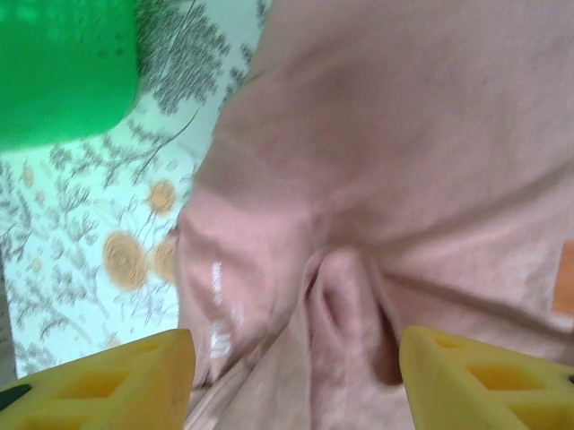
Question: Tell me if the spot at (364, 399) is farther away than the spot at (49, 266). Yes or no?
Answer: no

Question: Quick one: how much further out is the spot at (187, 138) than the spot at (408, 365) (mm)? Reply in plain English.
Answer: The spot at (187, 138) is farther by 102 mm.

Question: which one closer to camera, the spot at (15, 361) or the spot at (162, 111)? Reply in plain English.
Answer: the spot at (162, 111)

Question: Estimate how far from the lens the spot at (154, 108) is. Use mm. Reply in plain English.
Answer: 197 mm from the camera.

